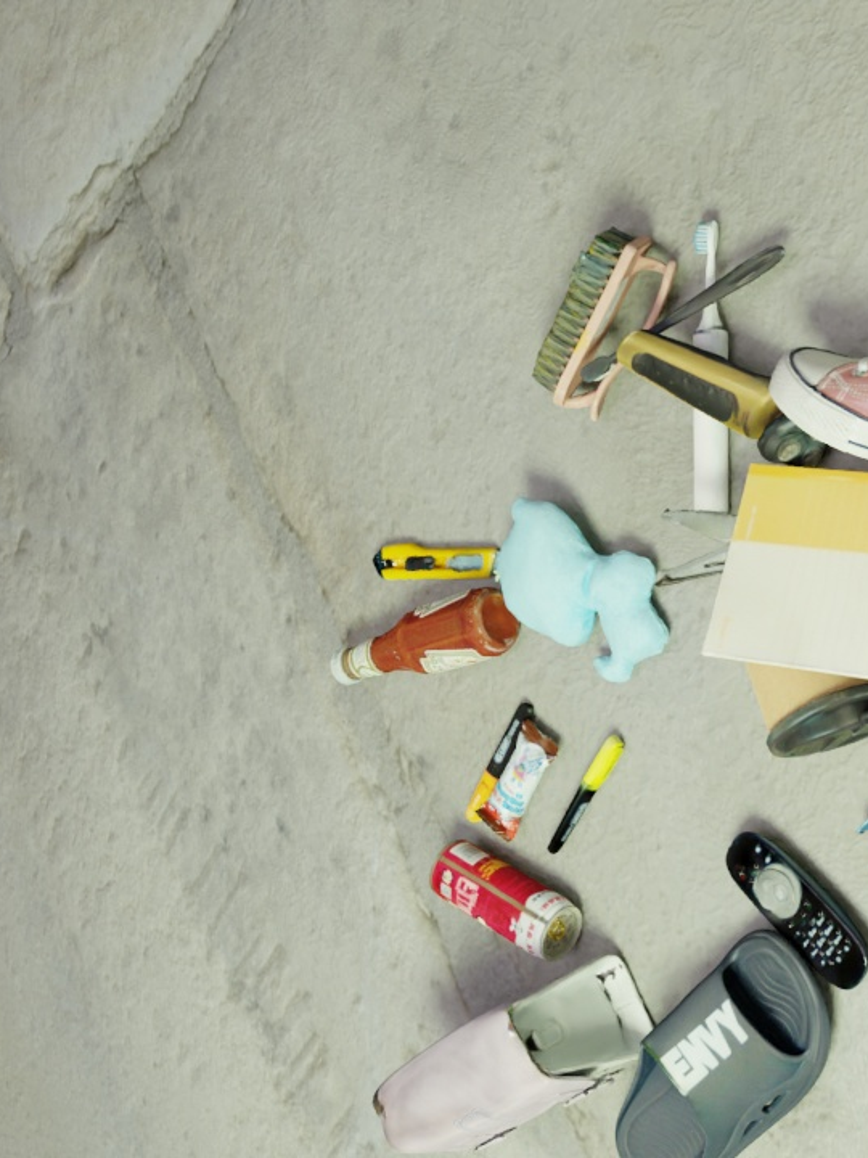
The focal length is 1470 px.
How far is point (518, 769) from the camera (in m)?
1.23
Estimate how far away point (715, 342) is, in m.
1.08
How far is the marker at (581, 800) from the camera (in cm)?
119.8
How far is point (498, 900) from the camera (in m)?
1.21
